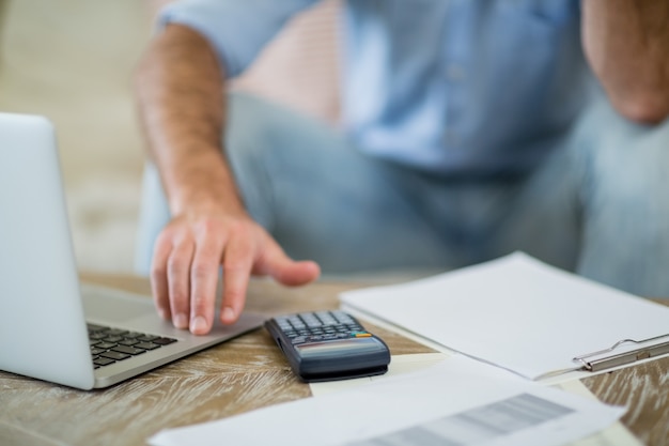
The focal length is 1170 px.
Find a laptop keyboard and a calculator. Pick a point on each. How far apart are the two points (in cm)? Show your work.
Laptop keyboard: at (121, 344), depth ≈ 106.0 cm
Calculator: at (328, 345), depth ≈ 99.9 cm
Gap in the image plane ≈ 18.8 cm
Depth gap = 106.0 − 99.9 = 6.1 cm
Distance = √(gap in the image plane² + depth gap²) = √(18.8² + 6.1²) = 19.8 cm
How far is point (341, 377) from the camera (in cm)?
99.1
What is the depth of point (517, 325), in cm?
109.6
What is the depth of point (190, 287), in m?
1.124
